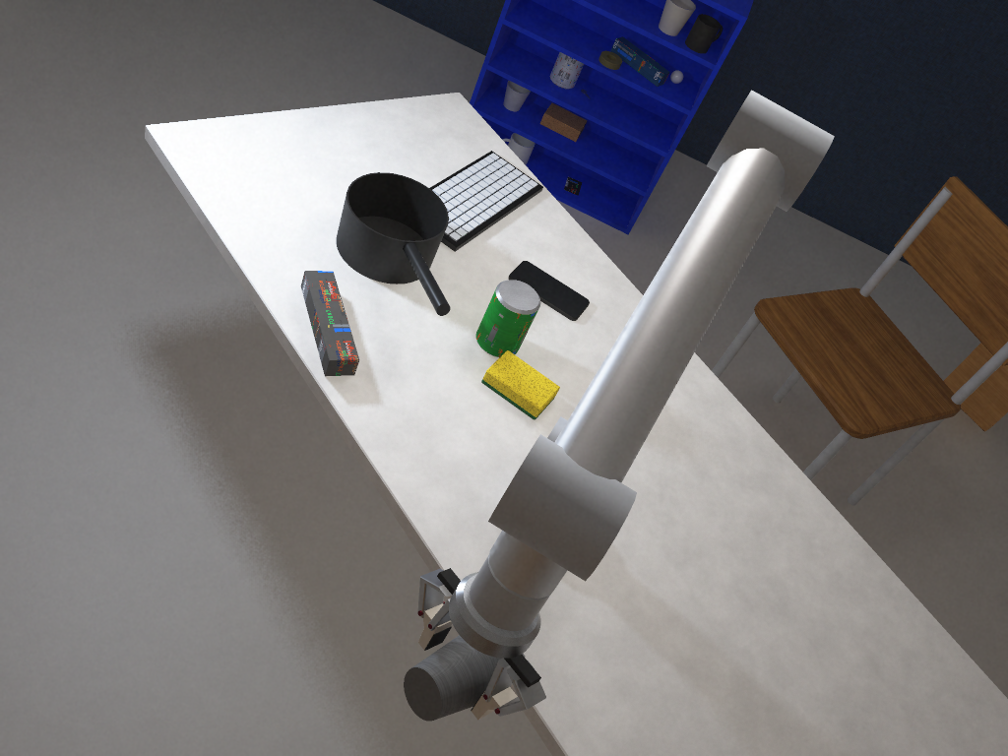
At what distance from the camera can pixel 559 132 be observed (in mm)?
3194

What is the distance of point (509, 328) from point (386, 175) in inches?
13.86

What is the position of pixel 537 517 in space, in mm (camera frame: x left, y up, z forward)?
(-24, -100, 689)

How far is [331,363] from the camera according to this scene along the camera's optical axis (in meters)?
1.379

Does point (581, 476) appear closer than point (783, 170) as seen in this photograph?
Yes

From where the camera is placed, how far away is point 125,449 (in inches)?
82.32

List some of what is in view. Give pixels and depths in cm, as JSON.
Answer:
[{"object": "box", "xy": [330, 324], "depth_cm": 142.0}, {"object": "keyboard", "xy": [481, 197], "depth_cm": 178.2}]

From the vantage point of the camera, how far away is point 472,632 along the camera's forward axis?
755mm

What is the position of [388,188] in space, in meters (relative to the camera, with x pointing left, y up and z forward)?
(0.196, 0.321, 1.628)

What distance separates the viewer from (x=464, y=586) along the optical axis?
78.1 cm

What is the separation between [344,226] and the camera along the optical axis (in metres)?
1.546

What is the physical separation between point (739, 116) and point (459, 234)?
89.6 centimetres

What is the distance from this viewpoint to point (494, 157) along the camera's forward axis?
188.3cm

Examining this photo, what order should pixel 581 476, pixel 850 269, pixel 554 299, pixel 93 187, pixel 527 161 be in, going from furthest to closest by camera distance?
1. pixel 850 269
2. pixel 527 161
3. pixel 93 187
4. pixel 554 299
5. pixel 581 476

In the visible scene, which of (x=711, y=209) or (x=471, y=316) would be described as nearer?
(x=711, y=209)

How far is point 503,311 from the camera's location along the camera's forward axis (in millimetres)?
1471

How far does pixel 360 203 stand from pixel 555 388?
466 mm

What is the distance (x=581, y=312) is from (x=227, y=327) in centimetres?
111.0
